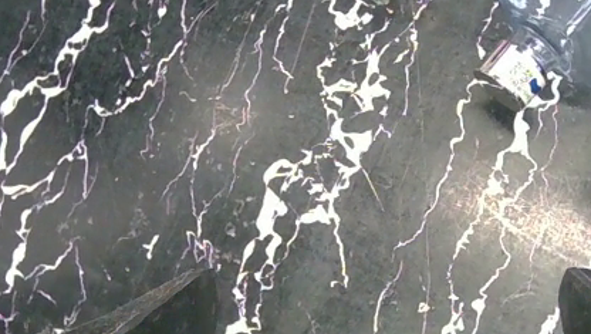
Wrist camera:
The depth of pixel (470, 80) is 0.37 m.
Between pixel (318, 232) and pixel (80, 31), the one closer to the camera is pixel (318, 232).
The camera is separated from pixel (338, 98) by 0.40 m.
Pixel (421, 270) is at a depth of 0.35 m.
Along the camera's viewing axis, pixel (350, 80) is 0.39 m out.
As far as I can tell, pixel (242, 105) is 0.42 m from the camera.
